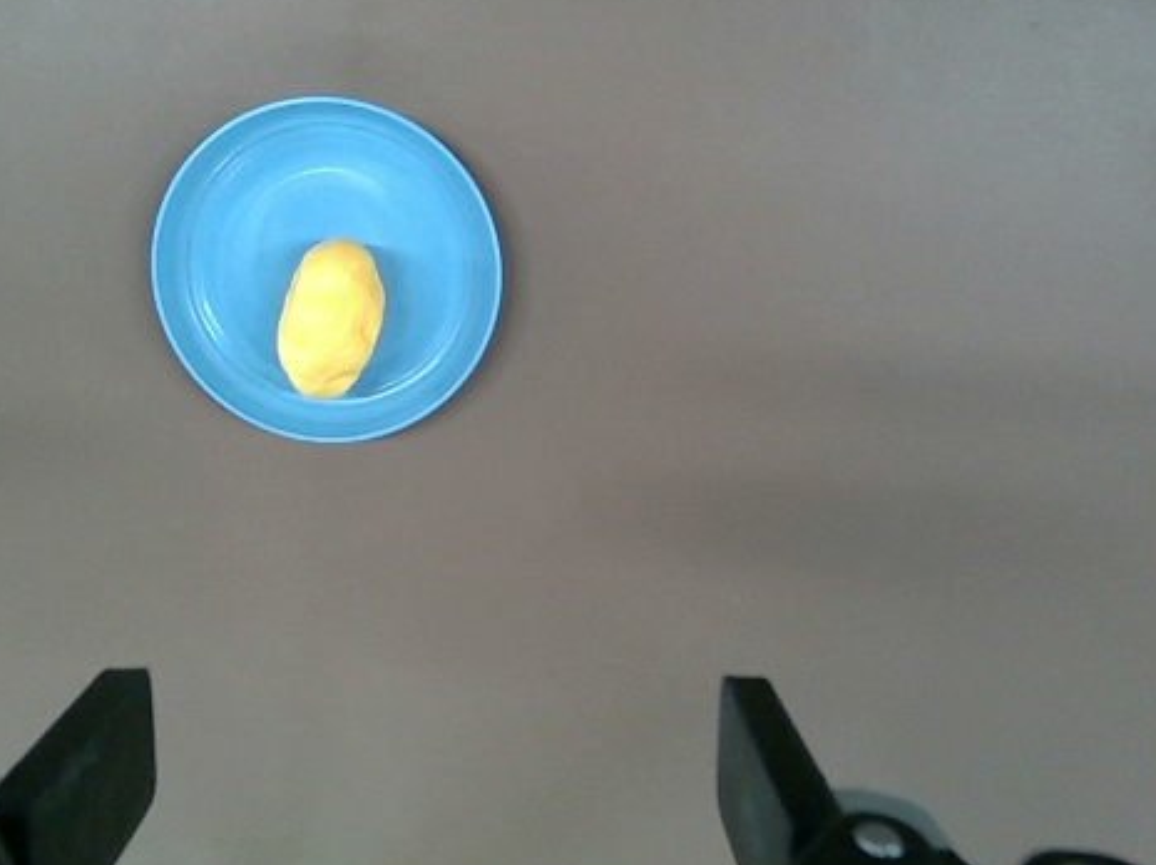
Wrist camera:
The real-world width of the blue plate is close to 7.9 inches.
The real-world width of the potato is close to 2.1 inches.
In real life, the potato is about 3.4 inches long.
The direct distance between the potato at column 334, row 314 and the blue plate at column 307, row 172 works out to 3.6 inches.
